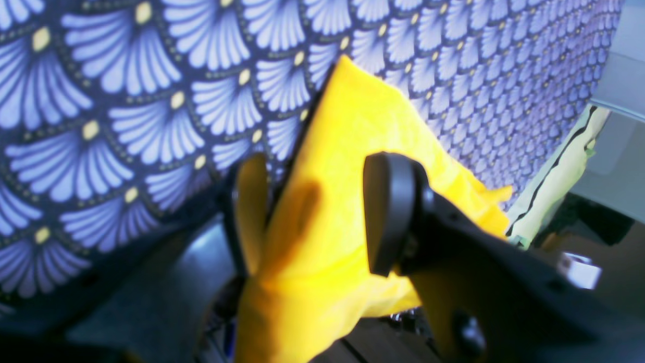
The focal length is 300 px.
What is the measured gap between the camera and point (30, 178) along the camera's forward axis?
0.284ft

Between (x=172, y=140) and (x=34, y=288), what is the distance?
0.231ft

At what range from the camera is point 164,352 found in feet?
0.210

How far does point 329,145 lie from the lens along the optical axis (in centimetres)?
14.6

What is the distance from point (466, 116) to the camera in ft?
0.912

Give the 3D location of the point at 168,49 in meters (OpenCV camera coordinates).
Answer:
(-0.050, -0.043, 0.097)

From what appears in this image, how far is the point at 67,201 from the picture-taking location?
96 millimetres

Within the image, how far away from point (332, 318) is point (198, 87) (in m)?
0.138

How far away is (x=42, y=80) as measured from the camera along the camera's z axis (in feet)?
0.261

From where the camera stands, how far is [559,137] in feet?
1.731

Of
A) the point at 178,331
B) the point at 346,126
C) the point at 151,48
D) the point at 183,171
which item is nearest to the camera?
the point at 178,331

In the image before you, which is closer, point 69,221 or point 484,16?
point 69,221

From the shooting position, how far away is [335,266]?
0.535 feet

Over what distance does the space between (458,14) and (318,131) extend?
0.133m

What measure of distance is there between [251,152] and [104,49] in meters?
0.065

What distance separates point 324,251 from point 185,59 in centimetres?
10.8

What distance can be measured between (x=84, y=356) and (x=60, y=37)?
0.271ft

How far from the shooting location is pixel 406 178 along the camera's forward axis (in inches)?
3.53

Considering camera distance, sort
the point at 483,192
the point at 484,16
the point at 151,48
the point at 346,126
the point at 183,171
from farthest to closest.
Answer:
1. the point at 483,192
2. the point at 484,16
3. the point at 346,126
4. the point at 183,171
5. the point at 151,48

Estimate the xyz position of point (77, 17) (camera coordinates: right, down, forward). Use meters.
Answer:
(-0.066, -0.044, 0.079)

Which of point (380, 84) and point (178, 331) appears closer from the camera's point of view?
point (178, 331)

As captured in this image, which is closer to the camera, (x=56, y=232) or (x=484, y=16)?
(x=56, y=232)

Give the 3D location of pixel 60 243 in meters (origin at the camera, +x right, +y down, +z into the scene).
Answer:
(-0.091, 0.022, 0.099)
